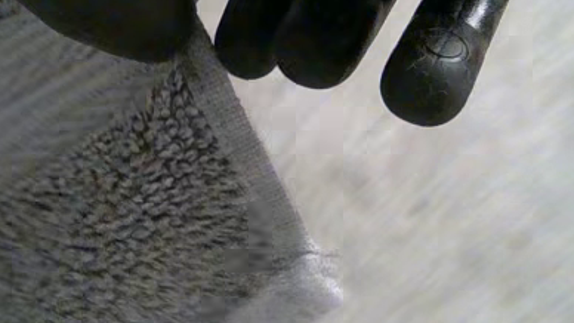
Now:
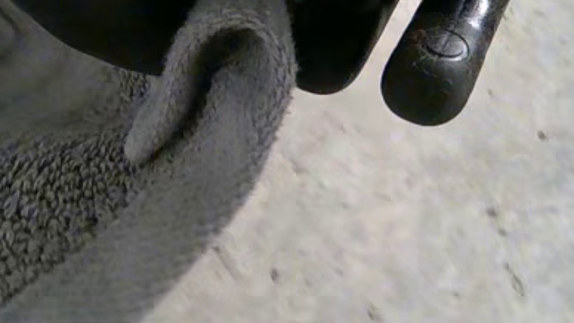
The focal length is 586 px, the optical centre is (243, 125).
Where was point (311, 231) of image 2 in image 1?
[448, 162]
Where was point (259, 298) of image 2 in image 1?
[403, 232]
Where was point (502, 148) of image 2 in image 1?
out of view
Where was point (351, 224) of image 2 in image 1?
[489, 151]
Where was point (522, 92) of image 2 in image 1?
out of view
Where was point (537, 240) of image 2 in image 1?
out of view
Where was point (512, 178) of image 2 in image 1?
out of view
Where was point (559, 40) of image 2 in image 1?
out of view
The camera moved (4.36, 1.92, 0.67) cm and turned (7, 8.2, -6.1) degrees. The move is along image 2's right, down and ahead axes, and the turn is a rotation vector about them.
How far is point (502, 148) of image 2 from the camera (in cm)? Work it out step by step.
Match in image 1: out of view, so can't triangulate
Estimated depth: about 67.3 cm
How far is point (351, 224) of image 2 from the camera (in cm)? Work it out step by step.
Match in image 1: (489, 151)
Lens distortion: small
With the camera's turn undone = (489, 151) rotated by (-7, -8.2, 6.1) degrees = (391, 241)
Disparity in x = 391 - 351 = 40 px
Pixels from centre = 391 - 243 = 148 px
Depth = (focal length * move right - pixels from centre * move ahead) / disparity = (586 * 4.36 - 148 * 0.67) / 40 = (2554.96 - 99.16) / 40 = 2455.8 / 40 = 61.4 cm
